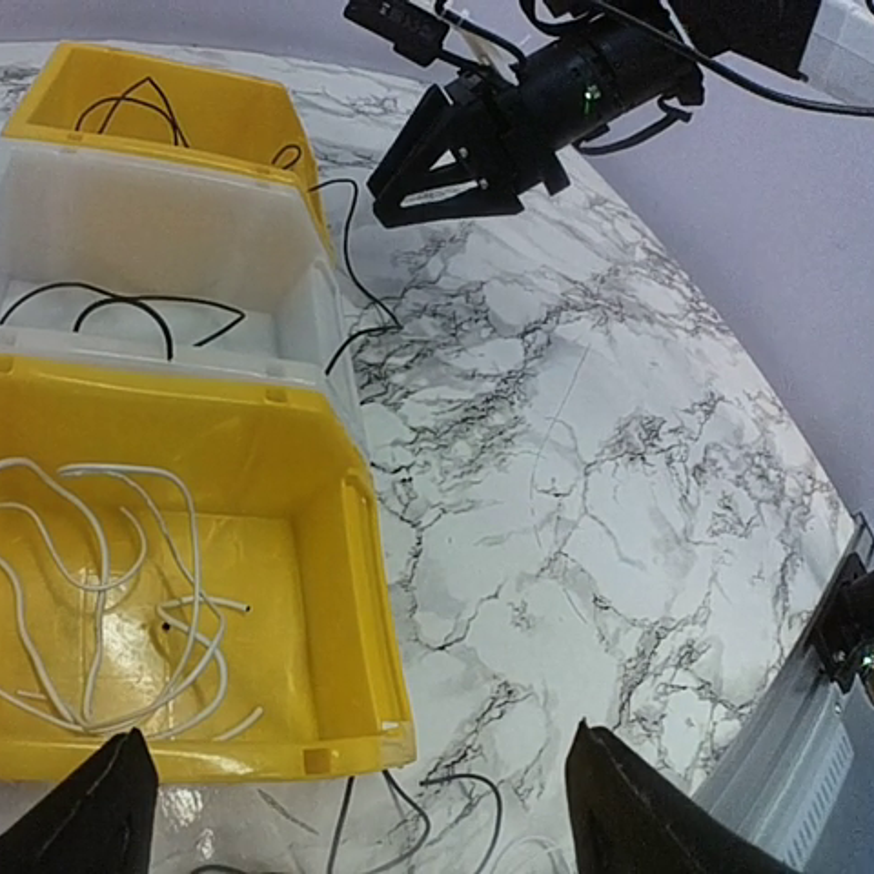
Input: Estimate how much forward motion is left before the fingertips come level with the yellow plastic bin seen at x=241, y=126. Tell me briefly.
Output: It's 331 millimeters.
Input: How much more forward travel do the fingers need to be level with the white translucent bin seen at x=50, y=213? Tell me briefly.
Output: Something like 201 millimeters.
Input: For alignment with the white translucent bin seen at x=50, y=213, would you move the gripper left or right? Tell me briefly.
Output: Left, that's it.
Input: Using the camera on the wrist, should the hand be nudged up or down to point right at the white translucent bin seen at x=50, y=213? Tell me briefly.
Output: It's up.
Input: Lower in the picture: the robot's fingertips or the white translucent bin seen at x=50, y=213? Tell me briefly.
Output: The robot's fingertips are lower in the picture.
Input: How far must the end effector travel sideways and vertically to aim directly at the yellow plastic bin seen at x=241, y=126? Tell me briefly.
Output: 73 millimeters left and 126 millimeters up, then it's aligned.
